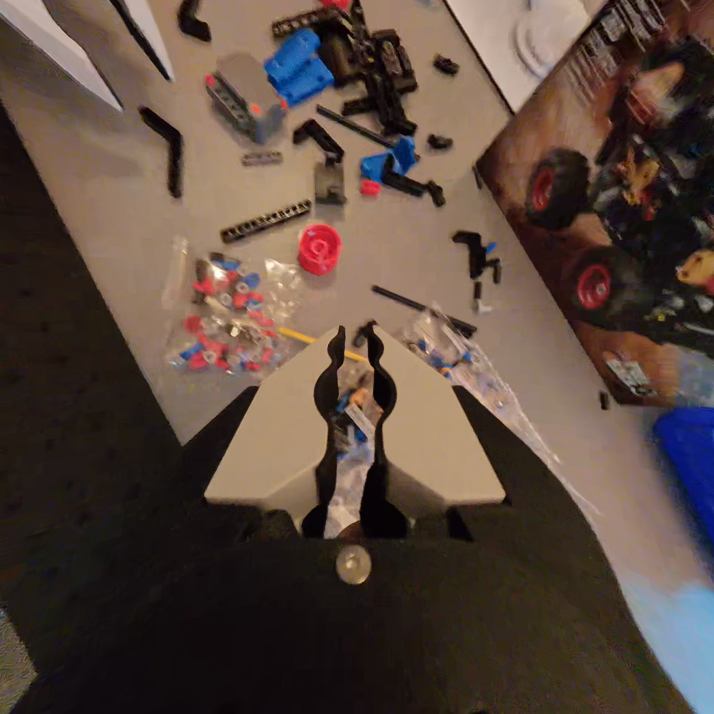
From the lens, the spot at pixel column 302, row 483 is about 6.7 cm away.
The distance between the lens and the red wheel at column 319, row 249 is 21.8 cm.
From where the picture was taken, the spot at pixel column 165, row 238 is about 20.4 cm away.
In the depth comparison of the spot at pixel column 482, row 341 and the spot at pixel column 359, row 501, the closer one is the spot at pixel column 359, row 501.
